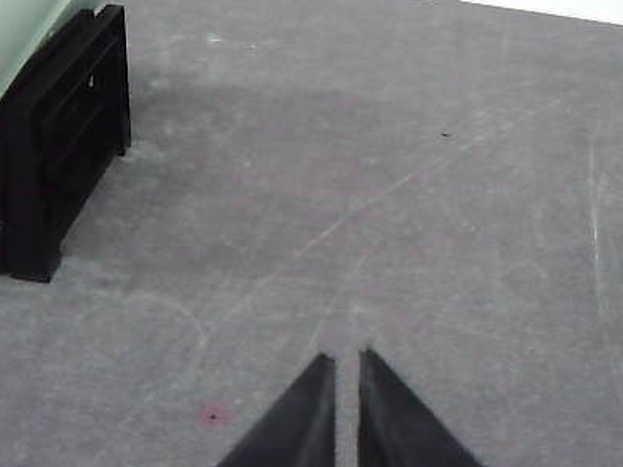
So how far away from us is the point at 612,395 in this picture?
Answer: 11.2 inches
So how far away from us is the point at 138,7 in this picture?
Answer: 22.4 inches
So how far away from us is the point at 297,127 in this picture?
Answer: 17.4 inches
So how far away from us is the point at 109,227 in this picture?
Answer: 13.4 inches
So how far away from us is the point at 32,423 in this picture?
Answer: 9.8 inches
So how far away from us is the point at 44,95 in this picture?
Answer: 10.6 inches
